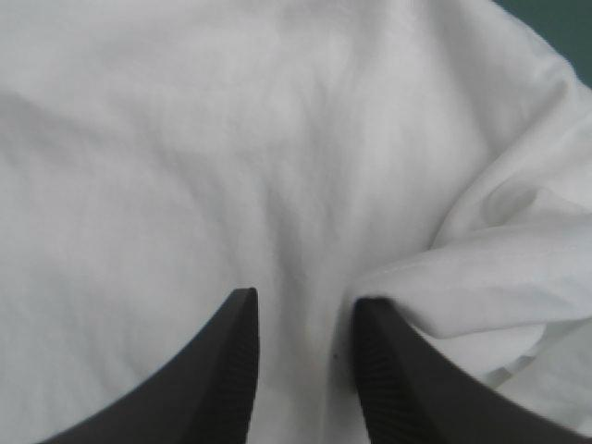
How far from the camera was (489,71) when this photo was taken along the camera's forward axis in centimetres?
17.1

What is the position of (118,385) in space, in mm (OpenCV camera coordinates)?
(-82, 86, 215)

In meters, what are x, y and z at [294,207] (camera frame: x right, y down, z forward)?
(0.000, 0.003, 0.189)

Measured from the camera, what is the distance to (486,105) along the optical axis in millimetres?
173

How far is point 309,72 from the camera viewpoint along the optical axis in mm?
179

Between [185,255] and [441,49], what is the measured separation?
0.13 m

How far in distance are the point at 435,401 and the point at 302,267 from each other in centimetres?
12.5

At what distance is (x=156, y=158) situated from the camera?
19.1cm

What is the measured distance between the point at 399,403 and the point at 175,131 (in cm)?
14.7

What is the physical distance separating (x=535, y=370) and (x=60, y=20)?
0.23m

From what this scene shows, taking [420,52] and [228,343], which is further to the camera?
[420,52]

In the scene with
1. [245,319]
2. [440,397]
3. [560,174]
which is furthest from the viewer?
[560,174]

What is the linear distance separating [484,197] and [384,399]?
10.9 cm

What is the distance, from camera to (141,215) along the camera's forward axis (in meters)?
0.20

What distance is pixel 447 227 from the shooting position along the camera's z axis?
17.8 cm

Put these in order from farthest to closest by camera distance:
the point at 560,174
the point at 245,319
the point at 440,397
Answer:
the point at 560,174
the point at 245,319
the point at 440,397

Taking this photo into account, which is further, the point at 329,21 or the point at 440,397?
the point at 329,21

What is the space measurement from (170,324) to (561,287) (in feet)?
0.51

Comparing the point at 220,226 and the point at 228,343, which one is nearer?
the point at 228,343

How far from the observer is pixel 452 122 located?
0.18 metres

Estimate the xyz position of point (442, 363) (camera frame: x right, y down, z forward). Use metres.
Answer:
(0.026, 0.029, 0.082)

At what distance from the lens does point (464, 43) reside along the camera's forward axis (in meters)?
0.17

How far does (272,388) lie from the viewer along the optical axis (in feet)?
0.67
